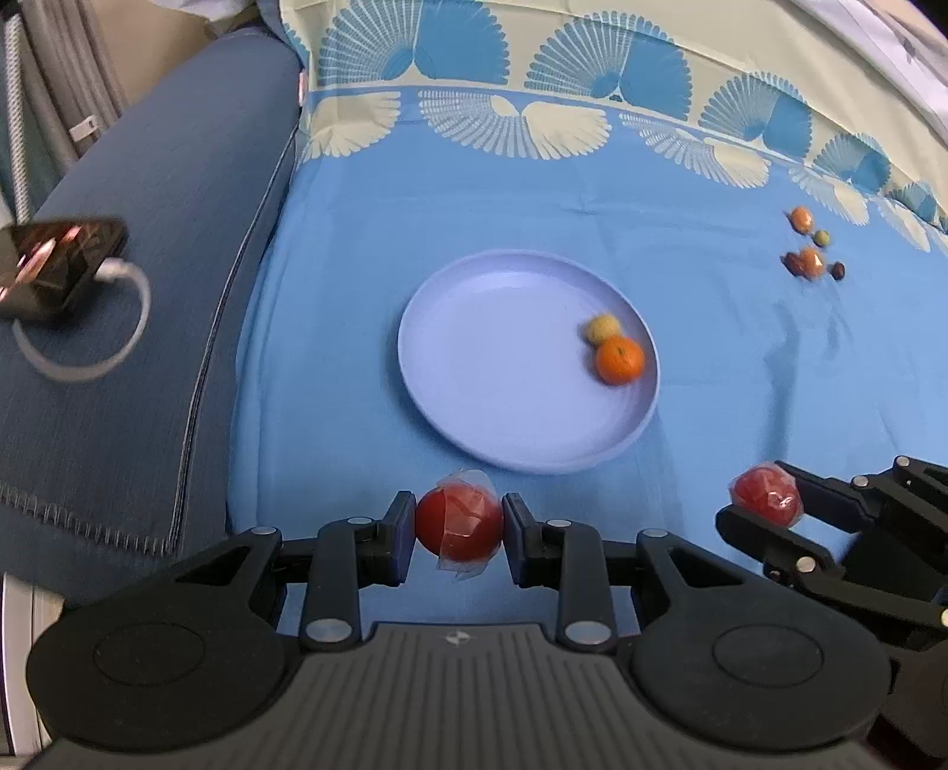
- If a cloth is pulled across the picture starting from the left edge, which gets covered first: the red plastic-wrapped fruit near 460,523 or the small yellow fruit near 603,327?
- the red plastic-wrapped fruit
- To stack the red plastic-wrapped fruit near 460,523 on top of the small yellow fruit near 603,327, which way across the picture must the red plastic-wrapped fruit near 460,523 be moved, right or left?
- right
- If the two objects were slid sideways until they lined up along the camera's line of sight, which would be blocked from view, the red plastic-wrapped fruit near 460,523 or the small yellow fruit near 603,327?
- the small yellow fruit
